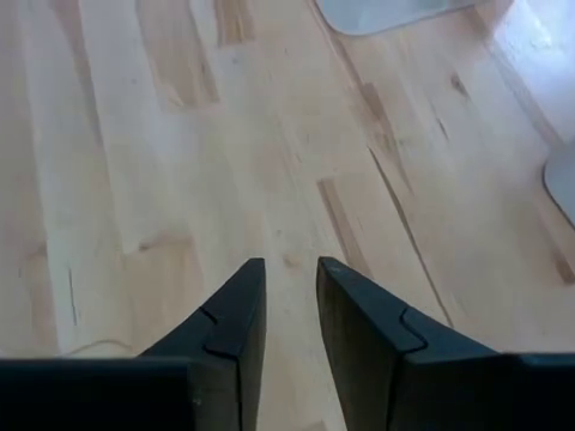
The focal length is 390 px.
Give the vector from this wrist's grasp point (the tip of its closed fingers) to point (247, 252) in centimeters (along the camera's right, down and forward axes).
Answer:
(-2.8, 0.5, 13.3)

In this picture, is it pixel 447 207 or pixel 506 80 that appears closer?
pixel 447 207

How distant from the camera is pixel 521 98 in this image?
295 millimetres

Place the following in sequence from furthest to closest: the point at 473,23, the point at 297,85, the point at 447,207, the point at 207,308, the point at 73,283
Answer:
the point at 473,23 > the point at 297,85 > the point at 447,207 > the point at 73,283 > the point at 207,308

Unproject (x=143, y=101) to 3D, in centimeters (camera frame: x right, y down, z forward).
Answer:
(-10.5, -8.3, 27.6)

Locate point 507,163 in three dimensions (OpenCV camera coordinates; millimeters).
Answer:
(150, -36, 276)

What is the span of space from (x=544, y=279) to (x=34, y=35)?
40.4 cm

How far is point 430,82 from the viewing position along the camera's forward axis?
0.971 ft

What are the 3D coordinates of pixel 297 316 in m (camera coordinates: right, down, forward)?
(0.006, 0.060, 0.232)

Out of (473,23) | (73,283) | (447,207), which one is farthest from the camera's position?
(473,23)

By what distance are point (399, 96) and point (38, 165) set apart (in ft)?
0.851

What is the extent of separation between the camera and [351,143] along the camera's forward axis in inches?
10.78

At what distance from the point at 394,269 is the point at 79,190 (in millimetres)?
210

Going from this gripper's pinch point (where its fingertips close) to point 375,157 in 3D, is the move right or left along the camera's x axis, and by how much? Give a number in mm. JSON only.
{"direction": "right", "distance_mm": 57}

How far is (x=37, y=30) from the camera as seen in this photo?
29.3 cm

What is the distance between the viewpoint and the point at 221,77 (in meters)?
0.287

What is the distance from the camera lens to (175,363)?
3.5 cm

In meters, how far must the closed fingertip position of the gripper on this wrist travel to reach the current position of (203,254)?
0.142

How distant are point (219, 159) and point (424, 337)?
0.715 ft

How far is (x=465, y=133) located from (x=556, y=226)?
0.084 metres

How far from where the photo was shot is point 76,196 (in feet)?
0.812

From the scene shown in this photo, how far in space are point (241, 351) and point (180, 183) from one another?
0.686 ft

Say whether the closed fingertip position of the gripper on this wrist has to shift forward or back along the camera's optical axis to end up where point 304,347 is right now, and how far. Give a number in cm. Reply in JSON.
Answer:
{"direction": "forward", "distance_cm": 11.7}

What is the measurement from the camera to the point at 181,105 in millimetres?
276

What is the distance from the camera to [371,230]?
253 millimetres

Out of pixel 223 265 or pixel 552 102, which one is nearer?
pixel 223 265
